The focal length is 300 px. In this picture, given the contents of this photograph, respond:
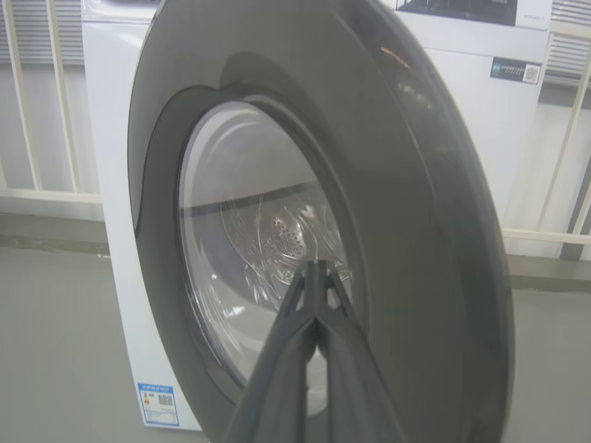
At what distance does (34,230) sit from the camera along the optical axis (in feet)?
4.792

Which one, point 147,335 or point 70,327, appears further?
point 70,327

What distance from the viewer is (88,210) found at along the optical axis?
61.82 inches

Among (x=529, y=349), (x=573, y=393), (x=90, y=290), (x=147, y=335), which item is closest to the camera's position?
(x=147, y=335)

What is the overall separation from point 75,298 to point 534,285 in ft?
5.986

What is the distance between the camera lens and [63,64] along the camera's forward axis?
128.5 cm

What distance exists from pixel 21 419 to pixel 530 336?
139.0cm

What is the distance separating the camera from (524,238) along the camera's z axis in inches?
51.39

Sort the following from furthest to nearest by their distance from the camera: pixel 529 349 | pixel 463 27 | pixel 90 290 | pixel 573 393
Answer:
pixel 90 290, pixel 529 349, pixel 573 393, pixel 463 27

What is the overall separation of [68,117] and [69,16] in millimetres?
379

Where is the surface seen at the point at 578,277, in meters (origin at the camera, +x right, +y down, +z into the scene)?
(1.280, 0.252, 1.207)

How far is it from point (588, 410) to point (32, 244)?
207.8 centimetres

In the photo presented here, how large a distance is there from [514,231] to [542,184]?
0.245m

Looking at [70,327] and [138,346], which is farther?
[70,327]

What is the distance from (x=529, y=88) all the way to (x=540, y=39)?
0.058 meters

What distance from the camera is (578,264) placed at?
1.337 m

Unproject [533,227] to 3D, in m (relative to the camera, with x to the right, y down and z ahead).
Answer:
(1.131, 0.029, 1.319)

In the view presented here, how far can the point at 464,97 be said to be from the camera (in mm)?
378

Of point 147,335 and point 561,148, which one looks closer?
point 147,335

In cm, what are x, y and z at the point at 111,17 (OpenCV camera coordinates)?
(-23.1, -25.8, 40.3)

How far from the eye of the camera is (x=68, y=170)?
1.434 meters

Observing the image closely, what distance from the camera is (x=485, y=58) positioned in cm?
36.2

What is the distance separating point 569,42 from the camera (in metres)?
1.063
